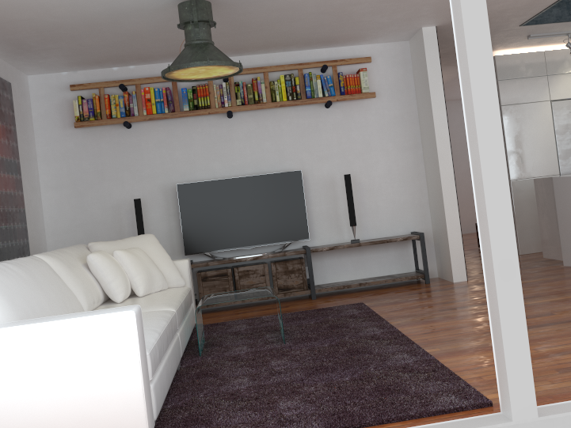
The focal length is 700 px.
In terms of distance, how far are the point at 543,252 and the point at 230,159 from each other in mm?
3445

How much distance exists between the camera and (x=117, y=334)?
2.90 meters

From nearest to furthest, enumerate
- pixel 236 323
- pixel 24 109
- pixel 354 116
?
pixel 236 323 < pixel 24 109 < pixel 354 116

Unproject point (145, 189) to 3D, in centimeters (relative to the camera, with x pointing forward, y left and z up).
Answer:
(710, 139, 25)

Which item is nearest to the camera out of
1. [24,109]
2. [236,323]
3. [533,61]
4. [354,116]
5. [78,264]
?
[78,264]

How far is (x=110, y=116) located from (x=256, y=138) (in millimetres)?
1429

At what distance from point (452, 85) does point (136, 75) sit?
18.7ft

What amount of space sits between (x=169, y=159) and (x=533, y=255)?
14.1 ft

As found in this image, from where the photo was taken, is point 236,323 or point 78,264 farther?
point 236,323

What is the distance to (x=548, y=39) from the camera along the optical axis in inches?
316

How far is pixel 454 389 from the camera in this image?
125 inches

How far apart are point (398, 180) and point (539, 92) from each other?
2.48m

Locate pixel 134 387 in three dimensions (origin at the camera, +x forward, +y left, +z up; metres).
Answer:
(2.90, 0.61, -0.70)

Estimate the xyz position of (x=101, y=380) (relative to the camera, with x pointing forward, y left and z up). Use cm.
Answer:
(290, 73, -66)

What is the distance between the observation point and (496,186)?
2.24 m

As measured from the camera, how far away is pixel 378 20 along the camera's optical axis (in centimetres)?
625

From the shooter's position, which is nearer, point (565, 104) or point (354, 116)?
point (354, 116)

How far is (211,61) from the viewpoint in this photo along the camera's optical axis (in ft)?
15.5

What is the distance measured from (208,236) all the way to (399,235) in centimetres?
196

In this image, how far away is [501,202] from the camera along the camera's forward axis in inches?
88.1

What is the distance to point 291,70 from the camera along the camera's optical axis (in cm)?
705

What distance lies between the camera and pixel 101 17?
5.30 m
